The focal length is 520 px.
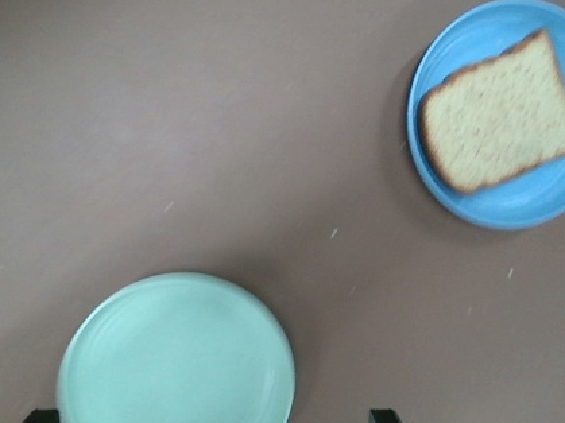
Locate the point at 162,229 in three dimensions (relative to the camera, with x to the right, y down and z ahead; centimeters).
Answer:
(-10.6, 1.6, 45.3)

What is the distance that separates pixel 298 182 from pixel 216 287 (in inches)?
4.68

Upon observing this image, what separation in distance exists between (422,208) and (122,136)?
28.0 cm

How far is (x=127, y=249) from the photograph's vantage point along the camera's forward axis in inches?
17.68

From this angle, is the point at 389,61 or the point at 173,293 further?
the point at 389,61

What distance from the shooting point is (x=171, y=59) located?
17.49 inches

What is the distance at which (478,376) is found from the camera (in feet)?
1.71

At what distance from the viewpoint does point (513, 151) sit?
1.581ft

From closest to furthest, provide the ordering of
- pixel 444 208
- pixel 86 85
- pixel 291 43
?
pixel 86 85, pixel 291 43, pixel 444 208

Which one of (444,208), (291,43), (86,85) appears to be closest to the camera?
(86,85)

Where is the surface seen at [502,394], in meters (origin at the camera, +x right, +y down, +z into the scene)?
(0.218, 0.182, 0.527)

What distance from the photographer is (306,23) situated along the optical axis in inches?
18.25

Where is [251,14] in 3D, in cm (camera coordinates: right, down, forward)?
(-2.7, -17.1, 45.4)

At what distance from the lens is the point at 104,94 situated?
43.6cm

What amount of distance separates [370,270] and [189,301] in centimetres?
16.9

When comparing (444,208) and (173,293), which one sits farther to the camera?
(444,208)

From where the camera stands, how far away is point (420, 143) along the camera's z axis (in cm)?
48.0

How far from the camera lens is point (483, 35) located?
19.21 inches

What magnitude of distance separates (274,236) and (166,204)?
10.0 centimetres

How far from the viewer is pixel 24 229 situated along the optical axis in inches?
16.99

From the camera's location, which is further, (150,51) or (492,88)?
(492,88)

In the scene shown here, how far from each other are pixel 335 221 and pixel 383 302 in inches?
3.58

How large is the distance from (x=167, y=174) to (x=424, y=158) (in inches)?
9.03
